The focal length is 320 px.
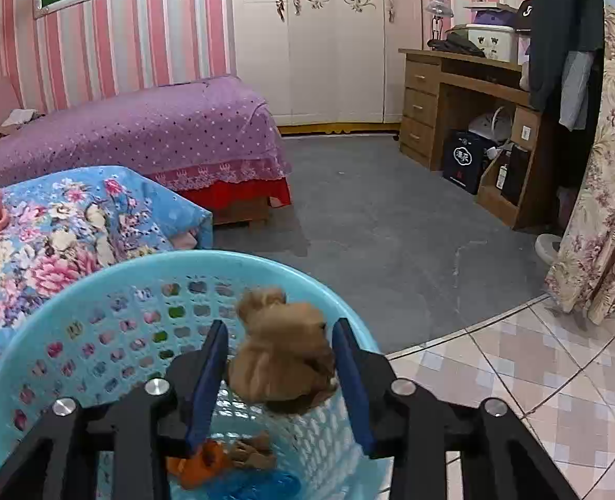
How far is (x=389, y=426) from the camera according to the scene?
6.7 cm

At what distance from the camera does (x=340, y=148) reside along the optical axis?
7.011ft

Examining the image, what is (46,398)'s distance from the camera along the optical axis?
157 mm

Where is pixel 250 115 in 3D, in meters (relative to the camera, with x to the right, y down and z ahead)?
(-0.176, -0.430, 0.952)

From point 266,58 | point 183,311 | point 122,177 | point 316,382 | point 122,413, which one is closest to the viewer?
point 122,413

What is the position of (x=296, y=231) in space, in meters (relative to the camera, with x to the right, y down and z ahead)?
(-0.043, -0.070, 1.239)

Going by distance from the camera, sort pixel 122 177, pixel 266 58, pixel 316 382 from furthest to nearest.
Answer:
pixel 266 58 > pixel 122 177 > pixel 316 382

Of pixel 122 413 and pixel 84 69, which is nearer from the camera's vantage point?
pixel 122 413

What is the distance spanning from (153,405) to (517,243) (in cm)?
147.0

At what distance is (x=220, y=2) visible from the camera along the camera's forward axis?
212.5 cm

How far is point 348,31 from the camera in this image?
2.05 m

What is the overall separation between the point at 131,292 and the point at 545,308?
1.16 meters

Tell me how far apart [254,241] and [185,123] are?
0.49 meters

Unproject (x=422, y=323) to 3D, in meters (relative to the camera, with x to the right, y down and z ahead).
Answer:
(0.326, 0.205, 0.845)

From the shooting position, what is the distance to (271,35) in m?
1.93

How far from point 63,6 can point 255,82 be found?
2.08m

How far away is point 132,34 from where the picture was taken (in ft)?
6.69

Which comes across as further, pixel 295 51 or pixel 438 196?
pixel 295 51

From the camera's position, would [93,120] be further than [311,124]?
No

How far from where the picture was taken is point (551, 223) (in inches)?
49.43

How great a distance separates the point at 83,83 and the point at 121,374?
10.195ft

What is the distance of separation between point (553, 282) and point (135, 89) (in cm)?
318.8

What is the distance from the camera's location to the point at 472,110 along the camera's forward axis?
161.5cm
